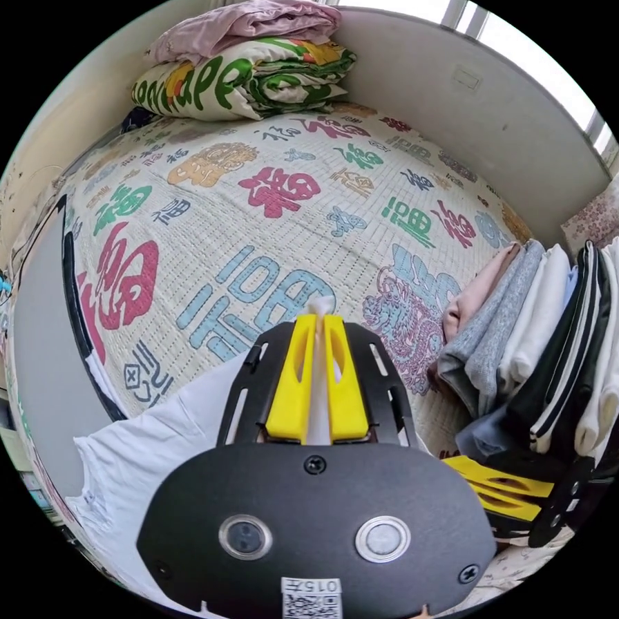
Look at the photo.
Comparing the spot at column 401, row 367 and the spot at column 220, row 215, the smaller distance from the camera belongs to the spot at column 401, row 367.
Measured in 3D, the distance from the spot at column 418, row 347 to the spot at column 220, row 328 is 11.5 inches.
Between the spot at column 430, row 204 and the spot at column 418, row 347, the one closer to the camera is the spot at column 418, row 347.
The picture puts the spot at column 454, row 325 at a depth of 10.4 inches.
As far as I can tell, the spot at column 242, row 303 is 10.7 inches from the camera.
